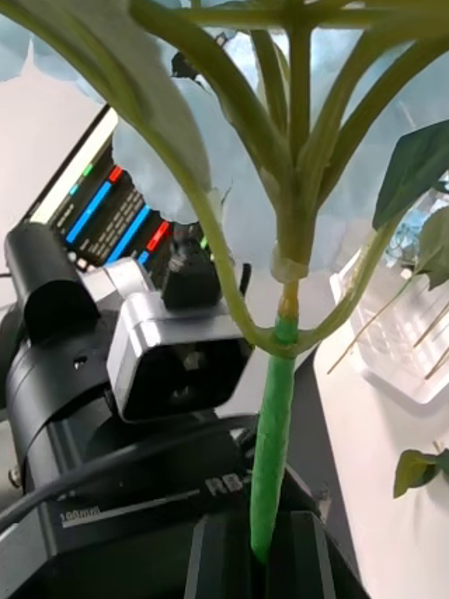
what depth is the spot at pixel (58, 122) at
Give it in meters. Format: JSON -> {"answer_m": 2.106}
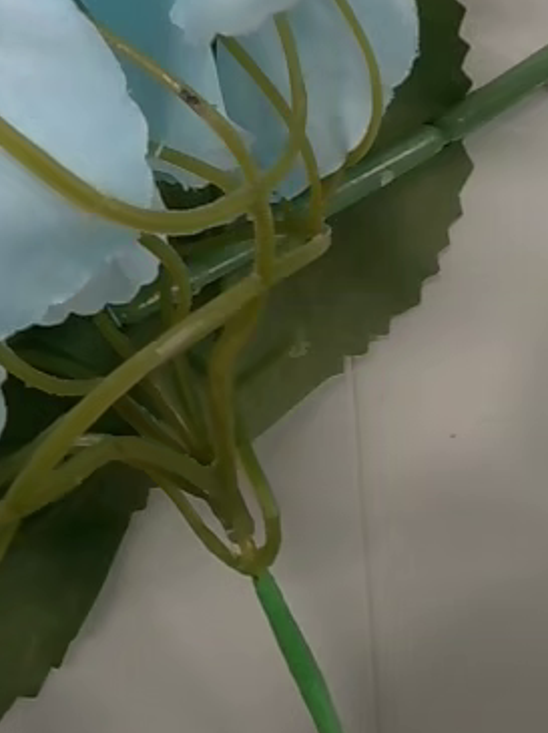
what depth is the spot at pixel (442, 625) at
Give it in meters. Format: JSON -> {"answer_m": 0.148}
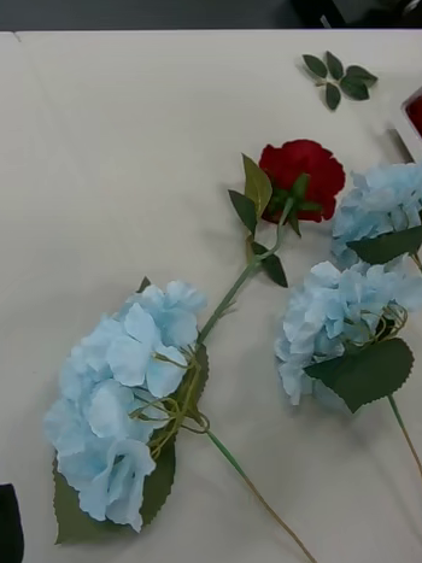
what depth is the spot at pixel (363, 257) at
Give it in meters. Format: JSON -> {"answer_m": 0.449}
